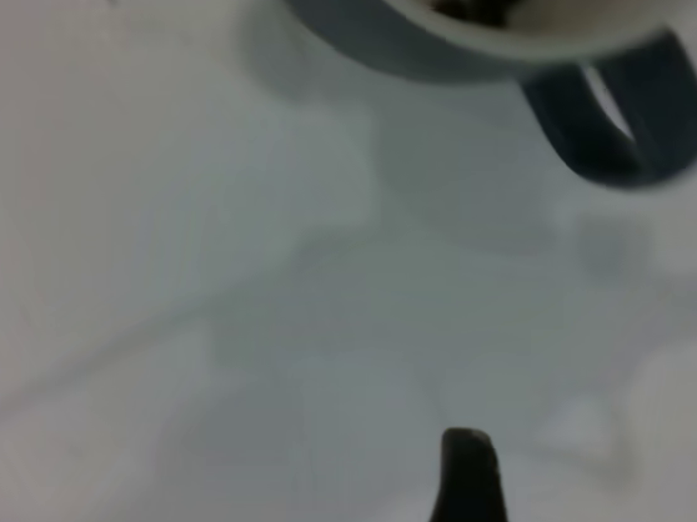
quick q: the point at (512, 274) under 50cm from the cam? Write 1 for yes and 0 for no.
1
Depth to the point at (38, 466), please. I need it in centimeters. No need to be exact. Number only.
23
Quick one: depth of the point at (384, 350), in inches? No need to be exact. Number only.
9
